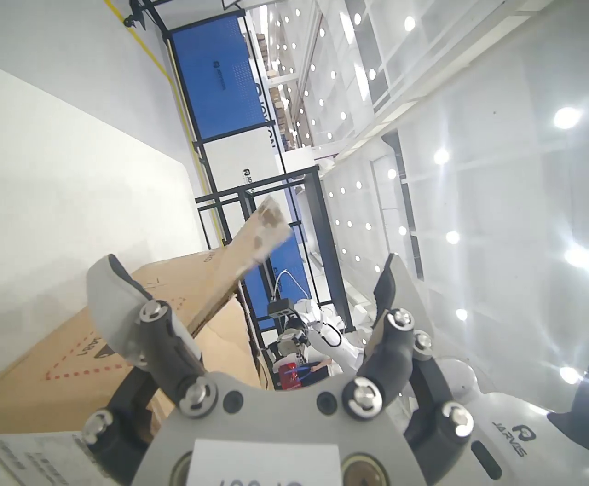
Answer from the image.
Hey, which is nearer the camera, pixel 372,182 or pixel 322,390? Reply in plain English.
Between pixel 372,182 and pixel 322,390, the one more in the foreground is pixel 322,390.
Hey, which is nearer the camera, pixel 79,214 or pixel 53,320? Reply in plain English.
Between pixel 79,214 and pixel 53,320, the one more in the foreground is pixel 53,320.
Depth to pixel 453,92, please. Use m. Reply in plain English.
From the lens, pixel 453,92 is about 3.76 m away.
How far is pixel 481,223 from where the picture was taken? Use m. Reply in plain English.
The depth at pixel 481,223 is 3.91 m.
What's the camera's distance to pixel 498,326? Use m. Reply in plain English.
From the viewpoint of this photo, pixel 498,326 is 3.92 m away.
